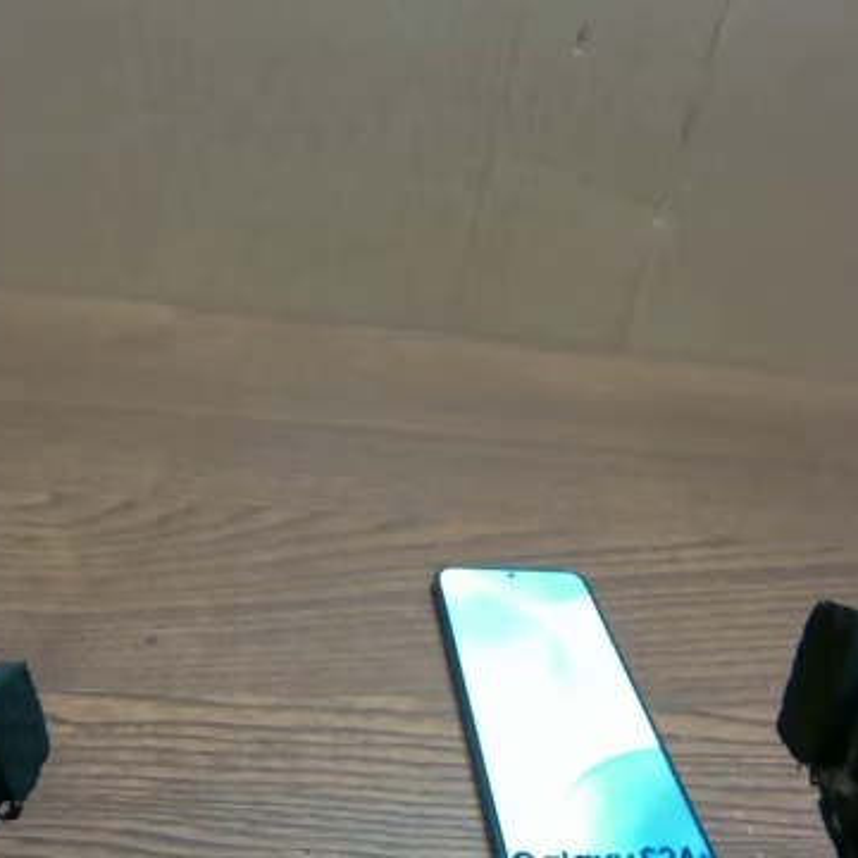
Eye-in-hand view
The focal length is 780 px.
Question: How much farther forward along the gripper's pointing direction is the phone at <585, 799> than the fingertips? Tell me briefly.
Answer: Close to 11.5 cm.

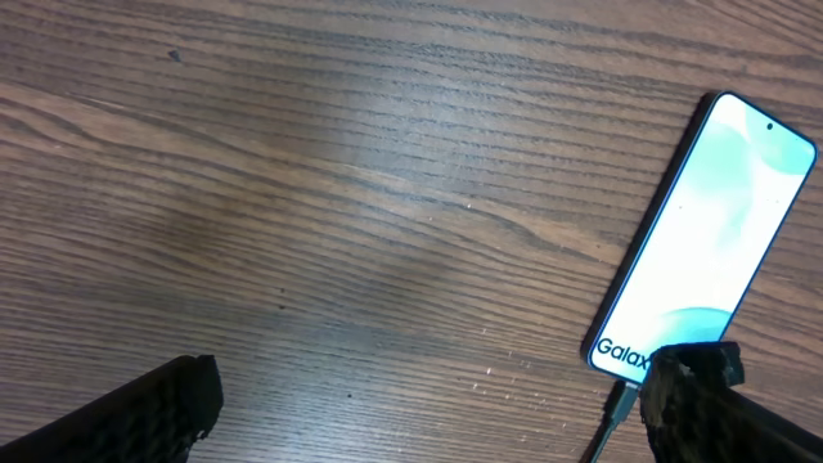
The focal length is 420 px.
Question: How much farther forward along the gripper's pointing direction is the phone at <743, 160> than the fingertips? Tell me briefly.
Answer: Close to 14.0 cm.

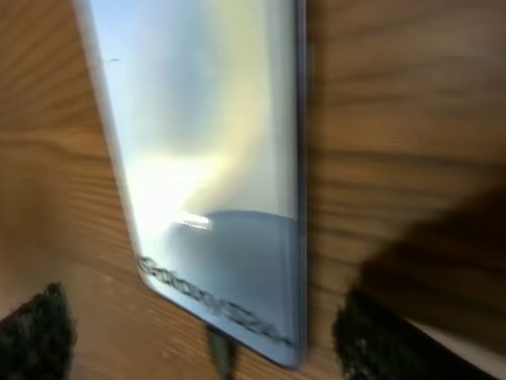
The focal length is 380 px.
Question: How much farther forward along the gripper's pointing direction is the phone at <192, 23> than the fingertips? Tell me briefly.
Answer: Close to 2.6 cm.

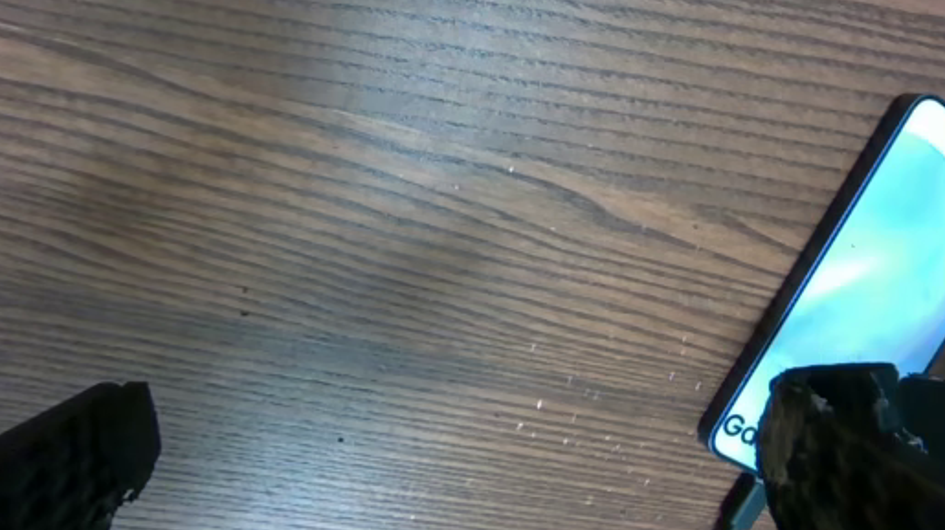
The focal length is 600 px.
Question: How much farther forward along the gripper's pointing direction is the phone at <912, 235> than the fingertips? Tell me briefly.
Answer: Close to 12.9 cm.

